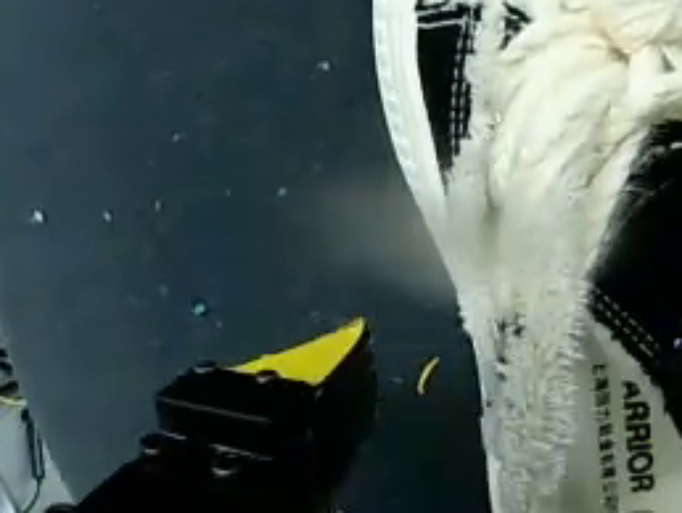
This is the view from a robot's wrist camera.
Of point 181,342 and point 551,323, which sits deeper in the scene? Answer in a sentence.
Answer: The more distant is point 181,342.
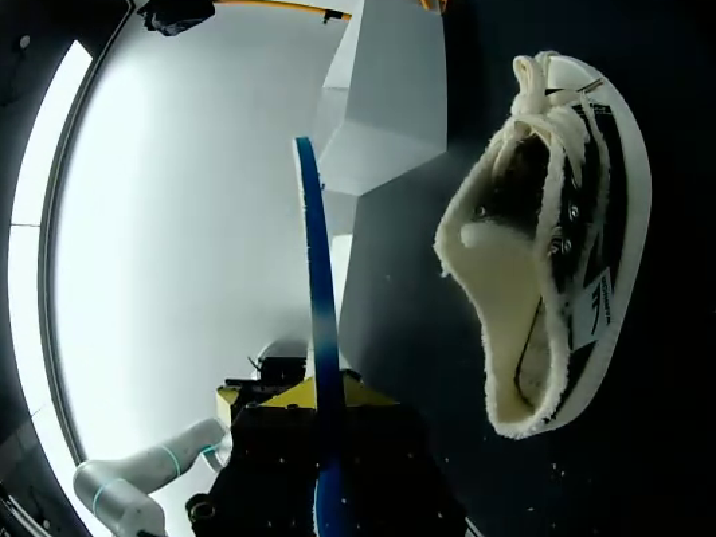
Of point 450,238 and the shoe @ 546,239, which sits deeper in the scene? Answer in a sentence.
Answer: The more distant is point 450,238.
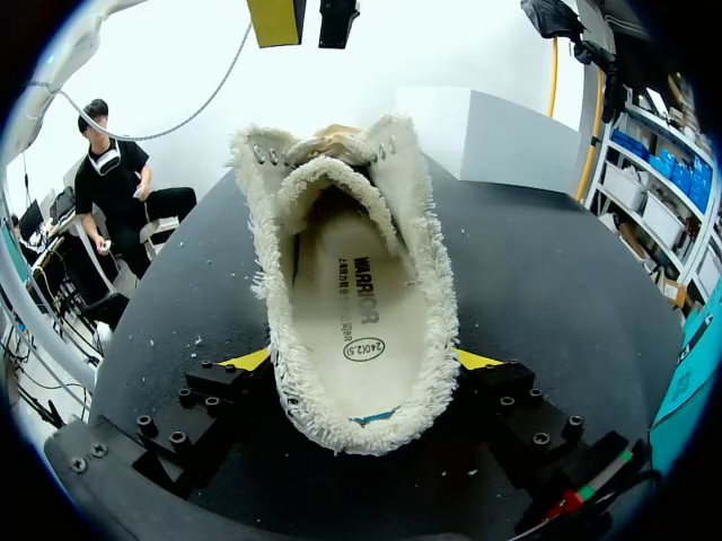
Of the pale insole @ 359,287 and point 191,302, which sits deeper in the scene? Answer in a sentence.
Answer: The more distant is point 191,302.
